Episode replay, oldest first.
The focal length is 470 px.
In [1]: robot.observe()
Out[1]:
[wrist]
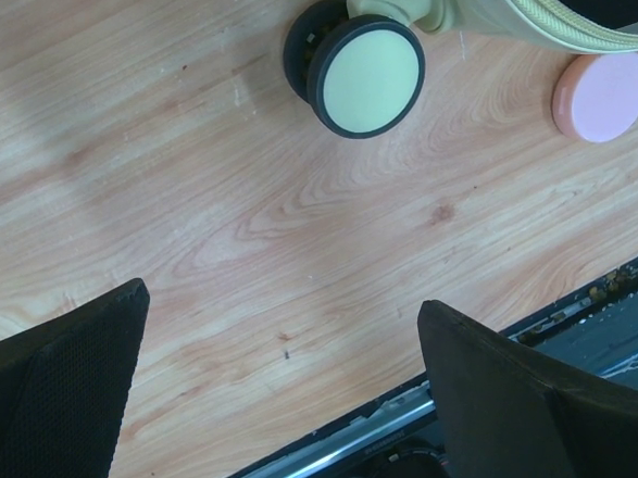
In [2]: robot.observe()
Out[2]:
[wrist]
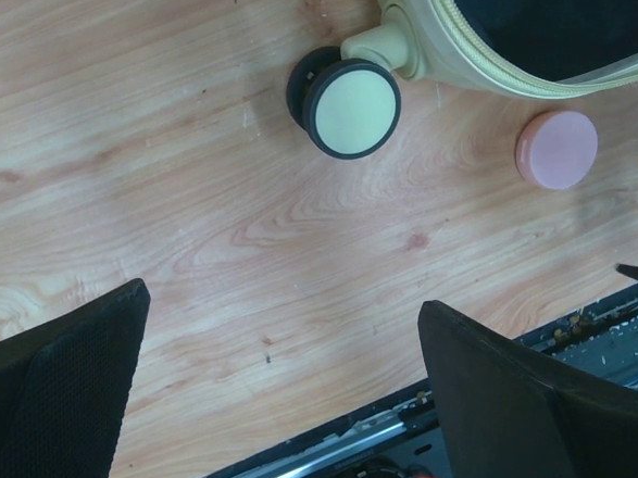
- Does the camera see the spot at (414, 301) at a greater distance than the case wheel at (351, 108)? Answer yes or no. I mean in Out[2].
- Yes
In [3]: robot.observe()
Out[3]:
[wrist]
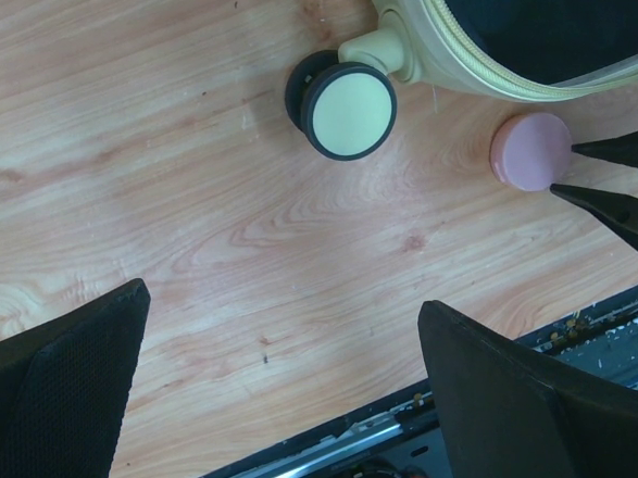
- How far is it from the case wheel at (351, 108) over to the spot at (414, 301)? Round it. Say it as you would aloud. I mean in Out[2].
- Seventeen centimetres
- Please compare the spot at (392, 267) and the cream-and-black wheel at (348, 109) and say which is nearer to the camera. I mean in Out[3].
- The cream-and-black wheel at (348, 109)
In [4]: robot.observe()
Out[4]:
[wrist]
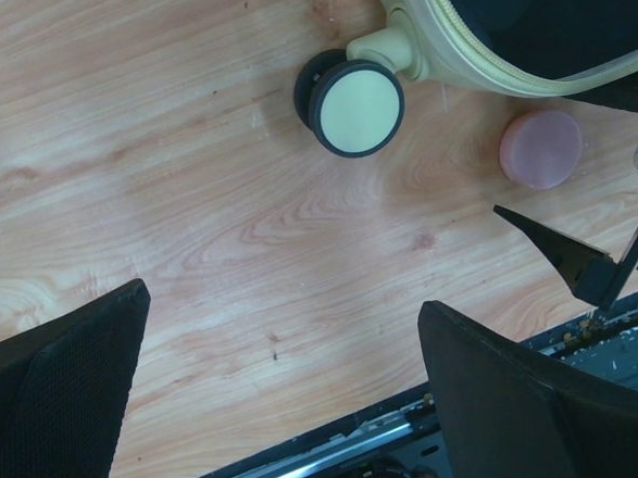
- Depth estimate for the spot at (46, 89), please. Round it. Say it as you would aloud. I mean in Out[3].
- Twenty-six centimetres
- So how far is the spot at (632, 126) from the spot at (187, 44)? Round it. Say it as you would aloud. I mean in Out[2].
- Thirty-three centimetres
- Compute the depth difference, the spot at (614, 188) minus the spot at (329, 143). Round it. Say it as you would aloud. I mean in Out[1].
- Seven centimetres
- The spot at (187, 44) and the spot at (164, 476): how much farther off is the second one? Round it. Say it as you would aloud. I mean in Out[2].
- Seven centimetres
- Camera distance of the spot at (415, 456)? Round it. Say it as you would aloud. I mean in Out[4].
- Thirty-nine centimetres
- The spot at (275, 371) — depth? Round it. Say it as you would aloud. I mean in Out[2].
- Thirty-five centimetres
